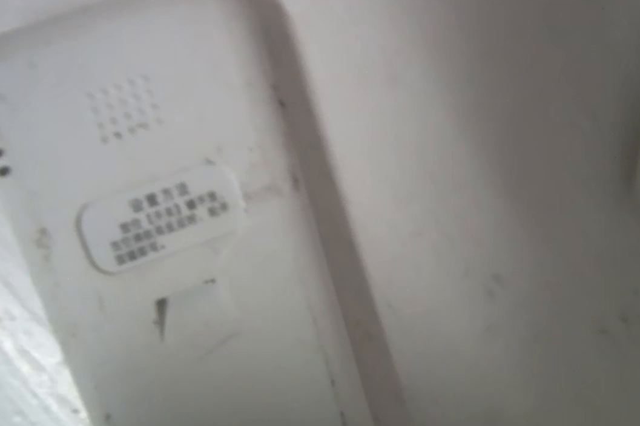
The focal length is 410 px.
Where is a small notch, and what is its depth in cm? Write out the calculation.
Pixel: (193, 310)
Opposite edges: (159, 340), (229, 303)
Size in the image = √((229 − 159)² + (340 − 303)²) = 79 px
Actual size ≈ 1.4 cm
Depth = focal length × actual size ÷ size in the image = 410 × 1.4 ÷ 79 = 7.3 cm
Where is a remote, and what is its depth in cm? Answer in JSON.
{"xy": [187, 267], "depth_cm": 7.7}
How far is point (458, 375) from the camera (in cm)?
10.3
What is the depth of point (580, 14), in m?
0.094
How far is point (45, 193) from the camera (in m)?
0.072
